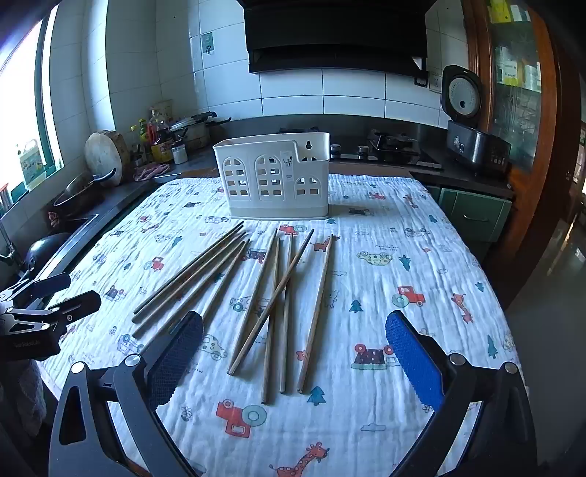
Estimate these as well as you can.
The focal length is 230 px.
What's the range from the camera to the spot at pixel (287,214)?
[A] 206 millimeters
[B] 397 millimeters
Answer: B
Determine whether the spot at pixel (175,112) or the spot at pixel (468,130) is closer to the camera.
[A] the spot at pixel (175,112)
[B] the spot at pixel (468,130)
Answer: B
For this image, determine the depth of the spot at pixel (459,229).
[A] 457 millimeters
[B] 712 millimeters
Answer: B
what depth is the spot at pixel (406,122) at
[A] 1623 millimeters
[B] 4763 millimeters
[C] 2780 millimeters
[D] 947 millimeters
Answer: D
